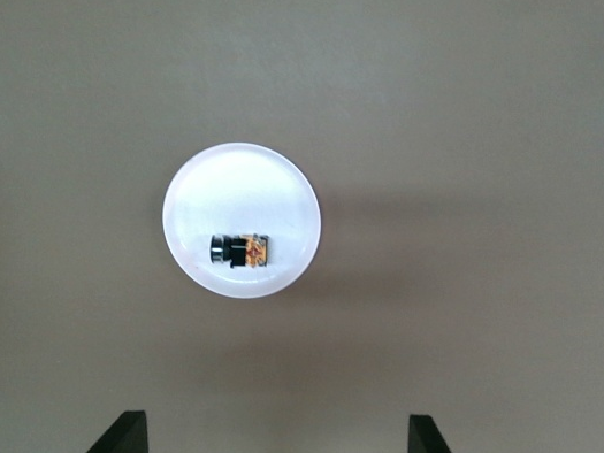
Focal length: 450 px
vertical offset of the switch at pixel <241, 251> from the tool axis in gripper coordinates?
In the gripper's own frame, the vertical correction needed to align with the switch at pixel <241, 251> is 1.3 in up.
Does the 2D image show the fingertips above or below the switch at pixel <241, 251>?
In the 2D image, the fingertips are below the switch at pixel <241, 251>.
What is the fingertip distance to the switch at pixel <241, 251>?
Straight-line range from the fingertips to the switch at pixel <241, 251>: 14.5 in.
